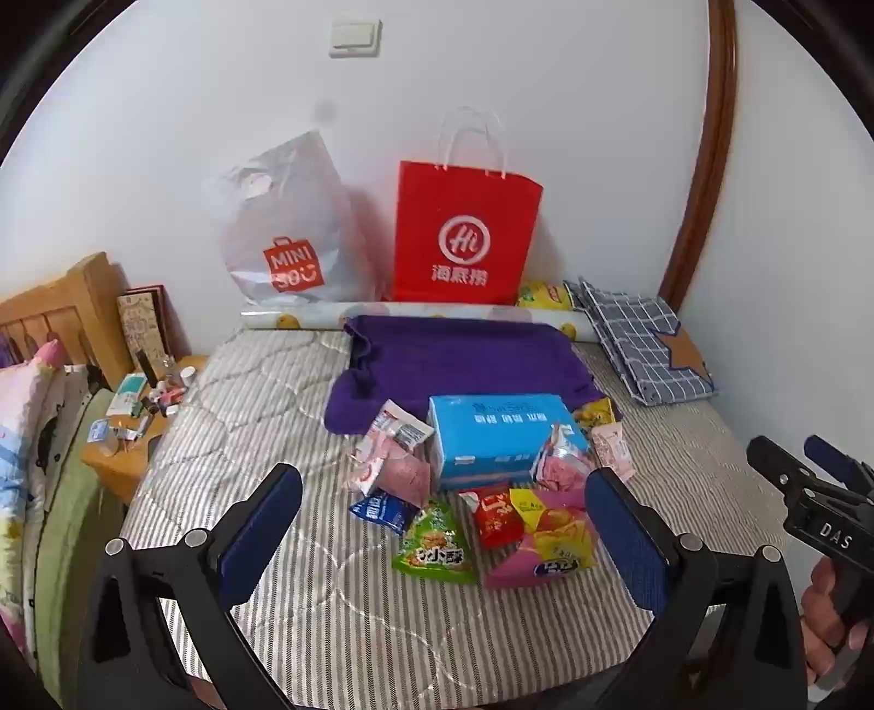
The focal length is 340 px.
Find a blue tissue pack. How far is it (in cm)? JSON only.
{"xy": [486, 439], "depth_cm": 31.1}
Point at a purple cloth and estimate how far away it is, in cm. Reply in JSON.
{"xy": [405, 361], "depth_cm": 48.8}
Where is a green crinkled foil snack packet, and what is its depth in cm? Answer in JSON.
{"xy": [435, 550], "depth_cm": 24.4}
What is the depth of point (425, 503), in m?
0.297
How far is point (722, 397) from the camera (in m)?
0.574
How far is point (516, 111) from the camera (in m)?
0.474
